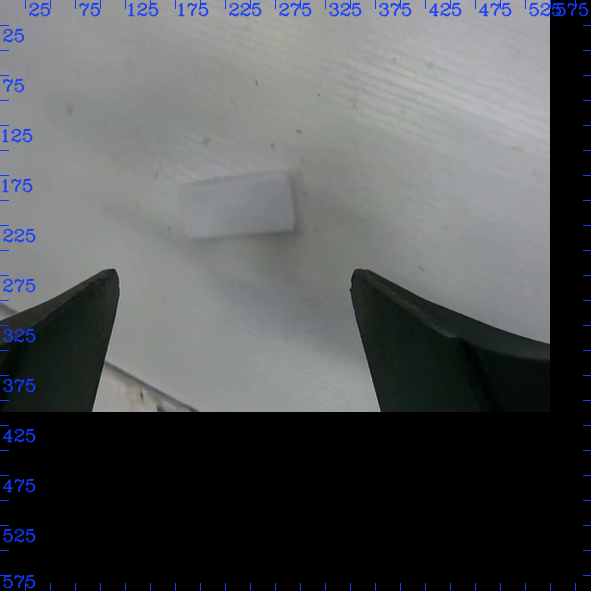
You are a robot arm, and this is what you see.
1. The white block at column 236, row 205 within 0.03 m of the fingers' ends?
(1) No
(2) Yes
(1) No
